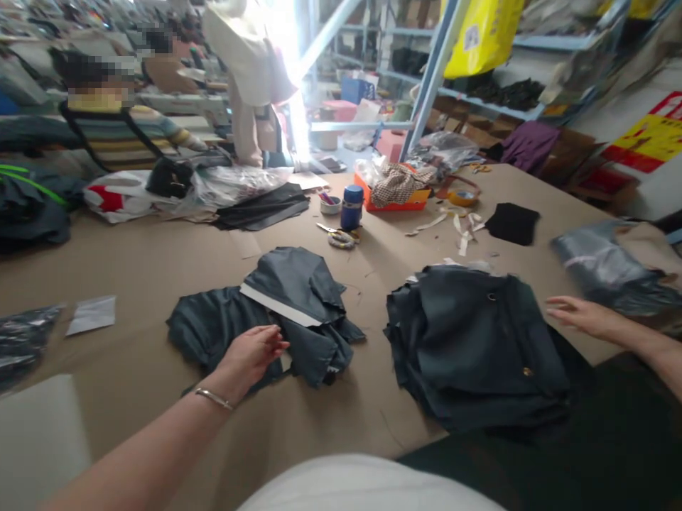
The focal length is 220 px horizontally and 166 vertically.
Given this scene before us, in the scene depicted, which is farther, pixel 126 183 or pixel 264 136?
pixel 264 136

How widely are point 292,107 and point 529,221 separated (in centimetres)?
113.9

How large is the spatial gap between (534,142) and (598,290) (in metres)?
1.796

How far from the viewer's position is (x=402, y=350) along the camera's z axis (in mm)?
428

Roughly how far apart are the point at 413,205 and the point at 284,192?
532 millimetres

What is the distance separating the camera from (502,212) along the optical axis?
981mm

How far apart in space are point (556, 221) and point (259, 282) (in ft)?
4.209

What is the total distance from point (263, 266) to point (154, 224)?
0.442 meters

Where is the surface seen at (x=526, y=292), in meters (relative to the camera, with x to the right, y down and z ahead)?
(0.394, 0.106, 0.446)

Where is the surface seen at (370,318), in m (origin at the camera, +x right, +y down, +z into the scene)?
(0.075, 0.211, 0.554)

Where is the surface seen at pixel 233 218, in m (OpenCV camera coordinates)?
(-0.374, -0.172, 0.815)

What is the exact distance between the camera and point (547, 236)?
2.813 ft

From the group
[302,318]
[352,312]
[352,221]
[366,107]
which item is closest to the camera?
[302,318]

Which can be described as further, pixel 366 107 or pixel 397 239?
pixel 366 107

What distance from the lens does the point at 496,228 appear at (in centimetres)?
87.2

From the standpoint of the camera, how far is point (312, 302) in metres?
0.536

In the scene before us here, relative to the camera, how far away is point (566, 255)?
0.707 metres

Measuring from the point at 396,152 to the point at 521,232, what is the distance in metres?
0.859

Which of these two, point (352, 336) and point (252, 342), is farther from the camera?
point (352, 336)

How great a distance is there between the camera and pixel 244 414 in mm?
416

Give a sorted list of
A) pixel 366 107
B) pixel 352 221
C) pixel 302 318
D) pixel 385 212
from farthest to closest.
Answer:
pixel 366 107
pixel 385 212
pixel 352 221
pixel 302 318

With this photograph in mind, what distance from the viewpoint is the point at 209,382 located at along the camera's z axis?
0.292 metres

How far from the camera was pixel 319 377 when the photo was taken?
0.402m
